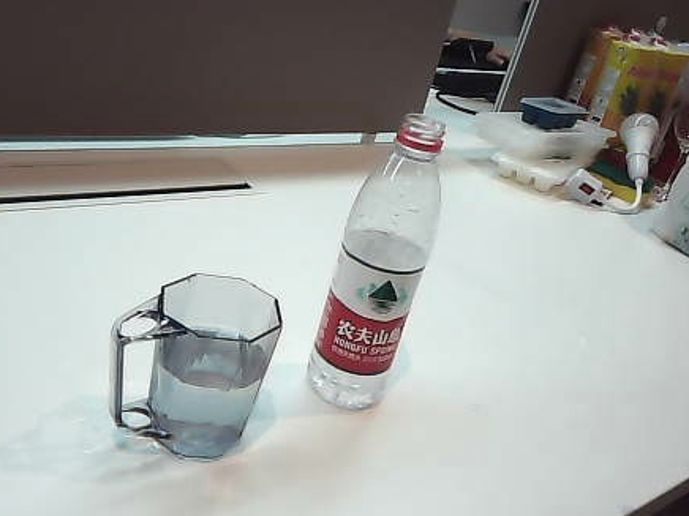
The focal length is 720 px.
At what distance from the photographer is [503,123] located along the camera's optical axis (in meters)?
1.192

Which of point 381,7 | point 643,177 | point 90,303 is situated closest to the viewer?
point 90,303

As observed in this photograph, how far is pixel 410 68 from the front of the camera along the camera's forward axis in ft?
3.802

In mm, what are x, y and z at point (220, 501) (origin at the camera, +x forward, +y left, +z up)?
(449, 79, -154)

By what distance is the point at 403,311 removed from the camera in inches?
21.33

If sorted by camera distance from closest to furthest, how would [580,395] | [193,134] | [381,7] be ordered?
1. [580,395]
2. [193,134]
3. [381,7]

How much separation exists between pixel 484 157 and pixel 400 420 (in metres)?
0.828

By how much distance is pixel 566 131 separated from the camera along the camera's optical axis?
1.183 meters

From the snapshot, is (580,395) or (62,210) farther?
(62,210)

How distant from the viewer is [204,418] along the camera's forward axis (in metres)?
0.463

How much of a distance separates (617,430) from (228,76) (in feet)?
2.123

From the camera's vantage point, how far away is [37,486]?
424mm

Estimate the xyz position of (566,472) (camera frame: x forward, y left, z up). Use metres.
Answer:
(0.560, -0.169, -0.164)

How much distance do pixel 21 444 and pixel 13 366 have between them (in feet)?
0.266

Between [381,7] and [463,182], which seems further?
[463,182]

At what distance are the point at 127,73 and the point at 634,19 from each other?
94.3 centimetres

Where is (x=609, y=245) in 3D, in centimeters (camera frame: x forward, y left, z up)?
(104.0, -37.2, 1.8)

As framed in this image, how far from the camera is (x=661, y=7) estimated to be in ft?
4.476

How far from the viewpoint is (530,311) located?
2.597 feet

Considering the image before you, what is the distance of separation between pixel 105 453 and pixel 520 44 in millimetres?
1031

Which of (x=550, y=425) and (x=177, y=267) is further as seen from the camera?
(x=177, y=267)

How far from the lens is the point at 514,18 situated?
1.489 metres

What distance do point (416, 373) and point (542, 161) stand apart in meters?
0.669
